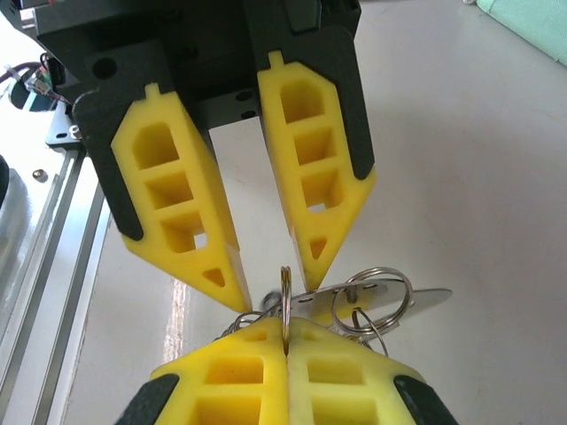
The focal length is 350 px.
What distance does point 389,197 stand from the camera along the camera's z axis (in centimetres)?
26.8

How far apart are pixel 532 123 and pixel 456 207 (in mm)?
112

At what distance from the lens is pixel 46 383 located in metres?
0.225

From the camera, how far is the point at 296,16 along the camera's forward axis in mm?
90

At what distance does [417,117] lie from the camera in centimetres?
30.5

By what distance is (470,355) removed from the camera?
8.24 inches

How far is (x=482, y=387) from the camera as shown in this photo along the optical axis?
7.89 inches

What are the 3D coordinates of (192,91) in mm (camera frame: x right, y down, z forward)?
(-31, -42, 120)

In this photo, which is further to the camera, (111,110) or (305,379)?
(111,110)

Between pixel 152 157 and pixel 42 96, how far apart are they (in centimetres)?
36.5

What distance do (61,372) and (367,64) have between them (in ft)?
1.186

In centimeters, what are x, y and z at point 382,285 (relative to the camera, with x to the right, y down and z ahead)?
(6.4, 4.7, 22.1)

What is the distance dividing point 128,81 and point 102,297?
0.207 meters

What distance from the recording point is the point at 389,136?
0.973 feet

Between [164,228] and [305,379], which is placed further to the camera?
[164,228]

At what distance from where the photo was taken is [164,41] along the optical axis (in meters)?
0.096

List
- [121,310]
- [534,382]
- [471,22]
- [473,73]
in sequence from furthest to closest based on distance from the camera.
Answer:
[471,22], [473,73], [121,310], [534,382]

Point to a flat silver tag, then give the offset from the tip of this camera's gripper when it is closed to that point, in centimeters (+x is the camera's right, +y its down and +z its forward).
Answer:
(429, 298), offset (9.6, 2.3, 13.4)

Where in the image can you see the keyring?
[285, 287]
